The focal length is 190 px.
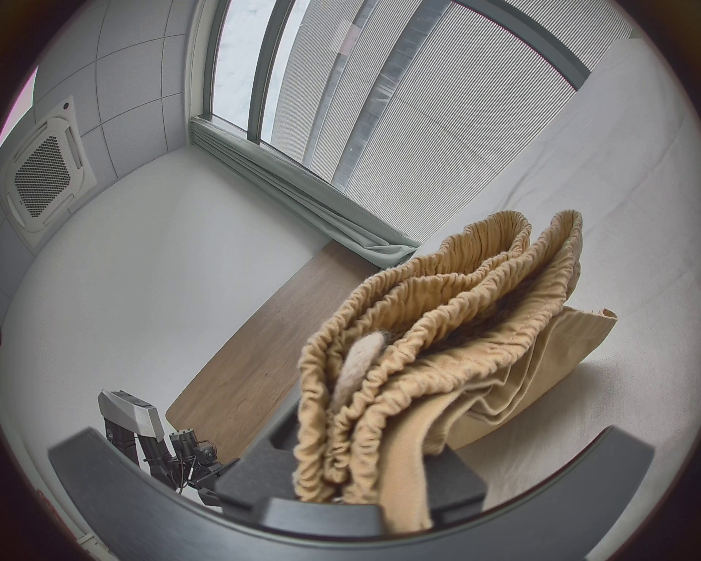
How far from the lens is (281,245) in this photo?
4.008 feet

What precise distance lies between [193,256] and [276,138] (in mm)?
1048

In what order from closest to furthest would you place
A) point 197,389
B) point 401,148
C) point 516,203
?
point 516,203, point 197,389, point 401,148

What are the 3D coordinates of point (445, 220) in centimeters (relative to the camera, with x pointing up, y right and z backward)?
(34.1, 53.4, -95.8)

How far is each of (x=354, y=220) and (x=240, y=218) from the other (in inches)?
32.59

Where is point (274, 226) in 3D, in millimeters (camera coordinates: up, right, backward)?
(393, -542, -1276)

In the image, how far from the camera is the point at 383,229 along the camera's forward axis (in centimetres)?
112.7

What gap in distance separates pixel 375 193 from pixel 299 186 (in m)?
0.515

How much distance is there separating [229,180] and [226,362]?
4.816 feet

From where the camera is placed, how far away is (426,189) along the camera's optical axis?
910 mm

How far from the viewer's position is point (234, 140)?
1156 millimetres

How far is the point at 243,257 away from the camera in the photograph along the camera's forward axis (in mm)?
1084

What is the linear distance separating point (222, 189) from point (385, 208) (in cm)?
131.8

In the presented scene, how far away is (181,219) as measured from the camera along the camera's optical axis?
3.400 ft

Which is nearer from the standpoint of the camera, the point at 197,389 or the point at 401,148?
the point at 197,389

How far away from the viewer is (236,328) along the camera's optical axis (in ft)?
2.852

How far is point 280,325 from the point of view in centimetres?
94.4

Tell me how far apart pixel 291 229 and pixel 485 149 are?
1264 mm

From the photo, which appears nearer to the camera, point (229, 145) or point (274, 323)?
point (274, 323)

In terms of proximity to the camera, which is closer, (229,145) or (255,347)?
(255,347)

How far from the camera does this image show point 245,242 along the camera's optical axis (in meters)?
1.136

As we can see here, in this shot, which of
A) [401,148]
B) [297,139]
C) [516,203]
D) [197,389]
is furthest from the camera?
[297,139]

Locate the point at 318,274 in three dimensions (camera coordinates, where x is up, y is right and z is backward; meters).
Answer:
(0.041, -0.196, -1.180)
